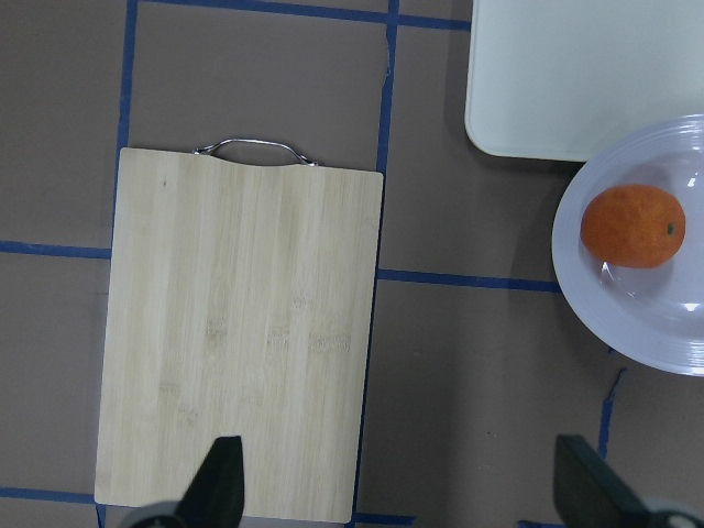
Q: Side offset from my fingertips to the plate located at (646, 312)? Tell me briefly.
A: It comes to 26.2 cm right.
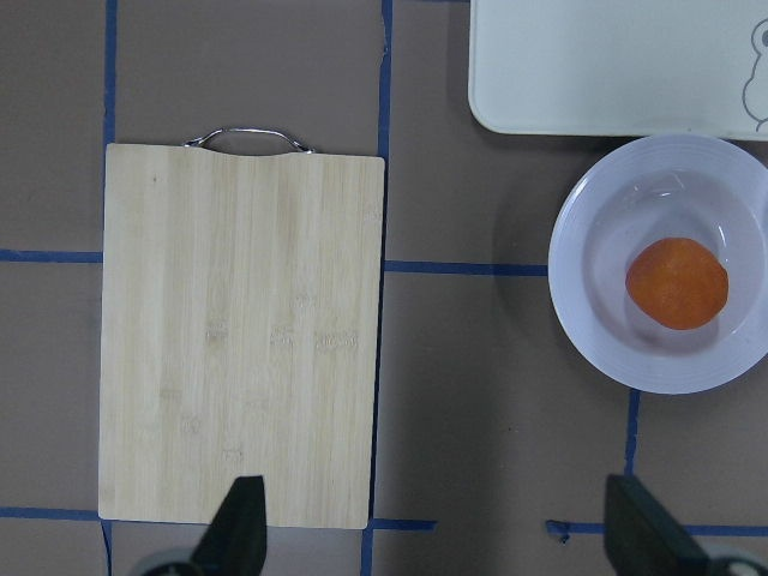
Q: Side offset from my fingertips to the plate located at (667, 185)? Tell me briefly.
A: It comes to 22.9 cm right.
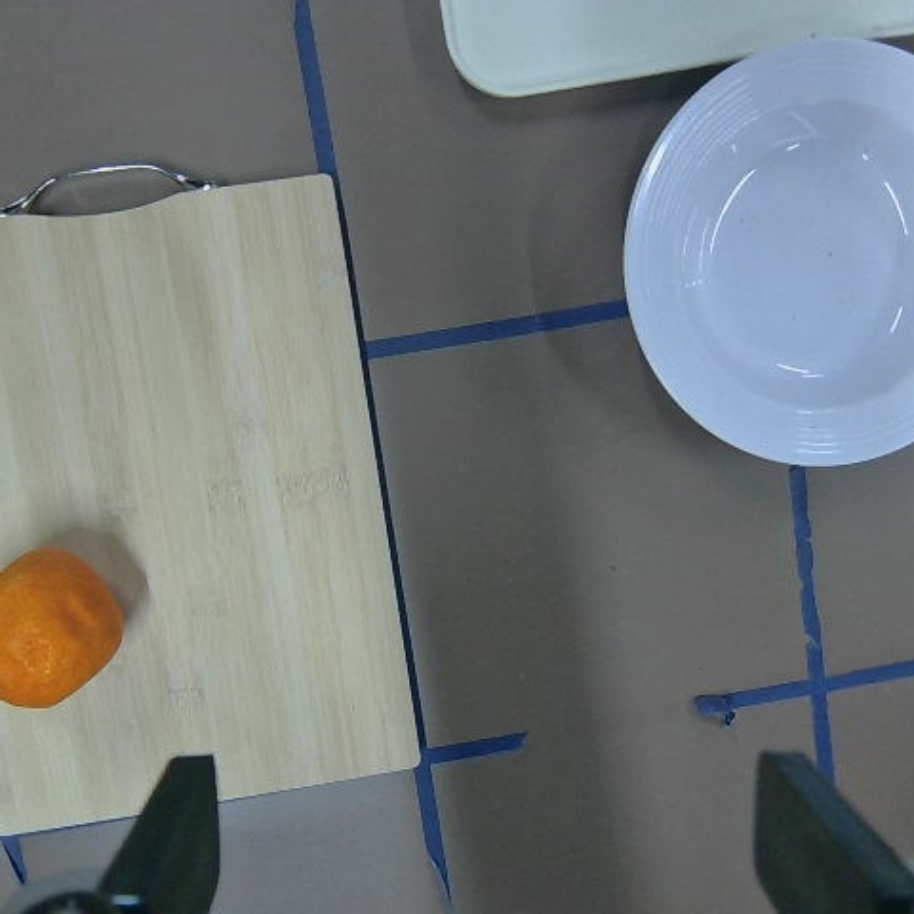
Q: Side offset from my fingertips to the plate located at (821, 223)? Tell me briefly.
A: It comes to 21.3 cm right.
